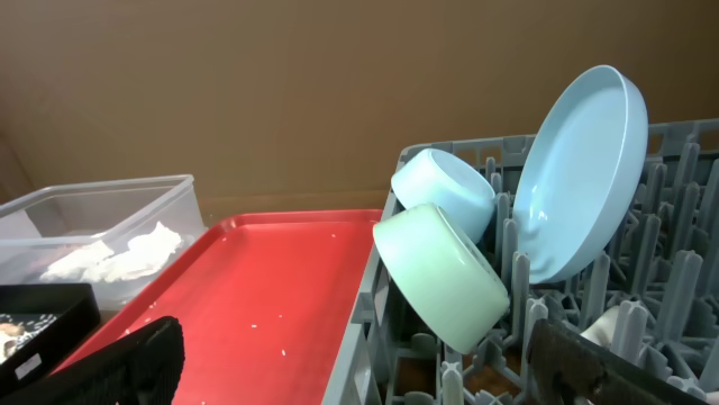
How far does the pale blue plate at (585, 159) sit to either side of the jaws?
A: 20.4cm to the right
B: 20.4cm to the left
A

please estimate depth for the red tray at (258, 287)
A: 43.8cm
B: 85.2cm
A

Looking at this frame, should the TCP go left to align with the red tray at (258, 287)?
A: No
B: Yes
B

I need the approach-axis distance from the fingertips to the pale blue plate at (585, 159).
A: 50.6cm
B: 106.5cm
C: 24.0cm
C

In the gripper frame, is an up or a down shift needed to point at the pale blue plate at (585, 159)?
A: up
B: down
B

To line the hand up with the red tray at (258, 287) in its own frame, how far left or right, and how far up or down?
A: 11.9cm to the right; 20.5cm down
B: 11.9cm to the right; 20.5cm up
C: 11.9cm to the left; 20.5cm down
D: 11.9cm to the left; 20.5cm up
C

